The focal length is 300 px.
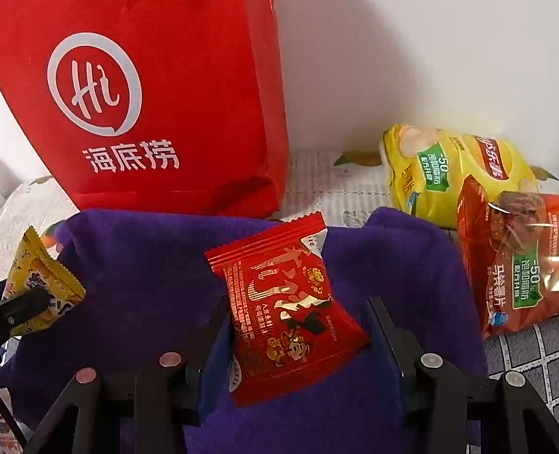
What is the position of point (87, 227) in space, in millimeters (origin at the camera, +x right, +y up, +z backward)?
(-188, 0, -243)

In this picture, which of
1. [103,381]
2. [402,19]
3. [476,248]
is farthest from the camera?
[402,19]

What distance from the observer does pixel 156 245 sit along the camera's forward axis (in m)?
0.24

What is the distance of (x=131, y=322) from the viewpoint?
0.687ft

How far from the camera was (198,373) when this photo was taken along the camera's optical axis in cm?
7.2

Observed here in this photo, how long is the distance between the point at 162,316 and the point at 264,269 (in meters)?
0.14

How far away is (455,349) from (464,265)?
64 millimetres

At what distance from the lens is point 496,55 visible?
0.21m

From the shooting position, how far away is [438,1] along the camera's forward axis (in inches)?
7.20

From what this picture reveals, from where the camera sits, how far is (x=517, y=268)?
15.7cm

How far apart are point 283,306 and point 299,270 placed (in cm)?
1.6

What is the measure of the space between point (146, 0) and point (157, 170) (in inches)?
5.08

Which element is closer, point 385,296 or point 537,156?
point 385,296

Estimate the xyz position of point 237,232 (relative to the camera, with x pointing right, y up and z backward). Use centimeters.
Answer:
(-3.2, -0.4, -22.2)

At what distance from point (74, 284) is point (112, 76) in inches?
5.68

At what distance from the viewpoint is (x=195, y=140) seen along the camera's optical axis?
0.613ft

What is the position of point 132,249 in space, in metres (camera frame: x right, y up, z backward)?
(-0.133, -0.020, -0.243)

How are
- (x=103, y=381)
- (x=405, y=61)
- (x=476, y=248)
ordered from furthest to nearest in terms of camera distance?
(x=405, y=61) → (x=476, y=248) → (x=103, y=381)

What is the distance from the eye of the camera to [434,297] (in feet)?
0.56

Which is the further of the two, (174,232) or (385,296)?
(174,232)

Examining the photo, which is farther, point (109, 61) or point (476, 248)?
point (476, 248)

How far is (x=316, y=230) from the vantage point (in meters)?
0.13

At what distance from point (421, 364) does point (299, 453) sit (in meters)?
0.13
